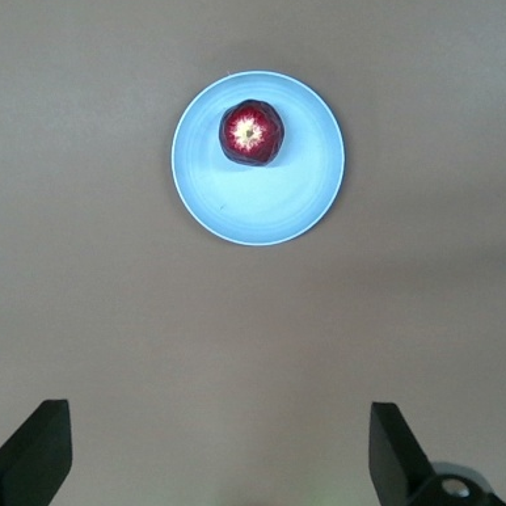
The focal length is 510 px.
(1) What's bigger in reality, the dark red apple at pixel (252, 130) or the blue plate at pixel (249, 205)?
Solution: the blue plate
(2) how far and which way, in camera directions (left/right, up/down, forward/back), is the dark red apple at pixel (252, 130) from the blue plate at pixel (249, 205)?
Solution: 0.1 inches to the right; 2.7 inches up; 3.8 inches back
